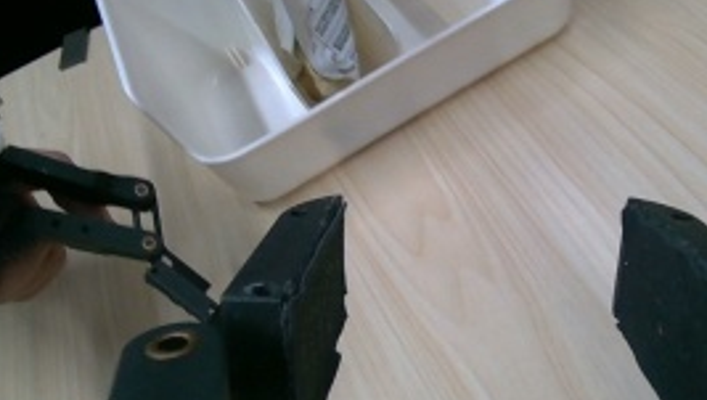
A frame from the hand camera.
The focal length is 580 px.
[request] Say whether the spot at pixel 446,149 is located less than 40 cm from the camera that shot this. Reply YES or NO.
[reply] YES.
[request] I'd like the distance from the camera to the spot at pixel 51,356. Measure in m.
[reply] 0.318 m.
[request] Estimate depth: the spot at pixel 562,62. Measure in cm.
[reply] 30.8 cm.
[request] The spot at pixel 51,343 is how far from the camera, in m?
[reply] 0.323 m.
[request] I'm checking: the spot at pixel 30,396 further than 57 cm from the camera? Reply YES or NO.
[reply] NO.
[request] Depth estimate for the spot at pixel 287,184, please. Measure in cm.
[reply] 31.0 cm.
